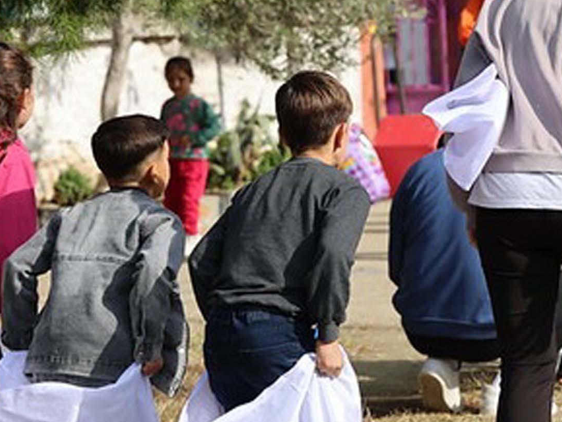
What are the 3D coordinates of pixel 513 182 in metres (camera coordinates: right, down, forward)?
(0.54, -0.07, 4.77)

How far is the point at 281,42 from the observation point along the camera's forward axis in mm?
14120

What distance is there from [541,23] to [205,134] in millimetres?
6733

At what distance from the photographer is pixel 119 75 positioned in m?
13.7

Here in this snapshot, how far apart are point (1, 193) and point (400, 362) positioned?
3.16m

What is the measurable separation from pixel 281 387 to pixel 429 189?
2.36 metres

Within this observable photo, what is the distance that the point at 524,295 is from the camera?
15.9ft

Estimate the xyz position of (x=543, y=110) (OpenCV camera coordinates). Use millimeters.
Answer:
(617, -235, 4776)

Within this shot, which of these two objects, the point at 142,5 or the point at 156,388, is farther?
the point at 142,5

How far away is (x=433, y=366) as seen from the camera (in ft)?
23.7

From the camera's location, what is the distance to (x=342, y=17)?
14047 mm

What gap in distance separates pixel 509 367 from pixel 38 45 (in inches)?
101

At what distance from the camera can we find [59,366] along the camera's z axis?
16.5ft

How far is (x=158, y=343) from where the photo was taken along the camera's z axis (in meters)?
5.02

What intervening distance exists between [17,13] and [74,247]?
1859mm

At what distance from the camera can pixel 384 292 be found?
10.2 meters

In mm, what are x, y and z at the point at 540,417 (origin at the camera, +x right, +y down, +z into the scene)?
(618, 492, 4868)

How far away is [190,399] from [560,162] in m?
1.06

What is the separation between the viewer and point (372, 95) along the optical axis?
17.5 meters
